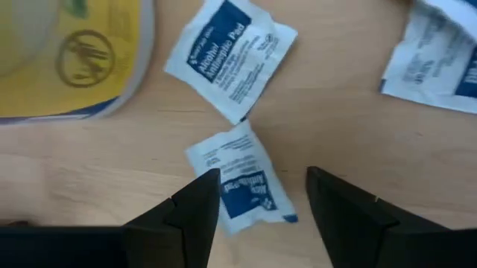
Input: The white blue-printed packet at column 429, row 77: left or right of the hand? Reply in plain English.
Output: To reach the white blue-printed packet at column 429, row 77, the hand has to go right.
